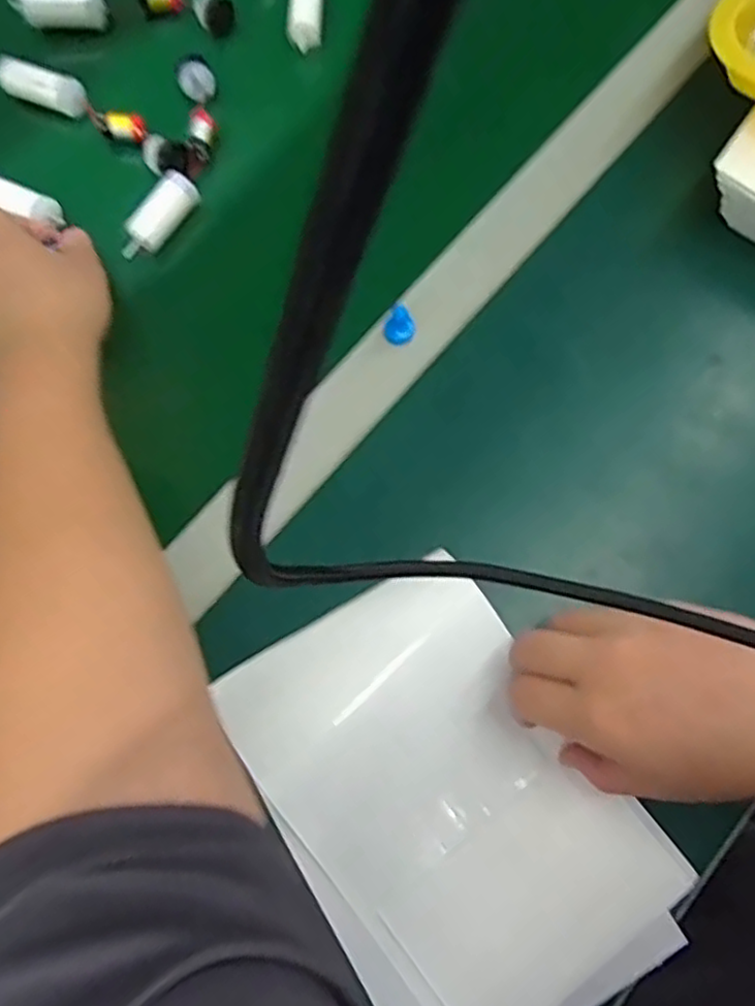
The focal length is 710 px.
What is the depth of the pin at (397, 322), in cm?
42.4
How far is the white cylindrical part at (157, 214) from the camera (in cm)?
44.0
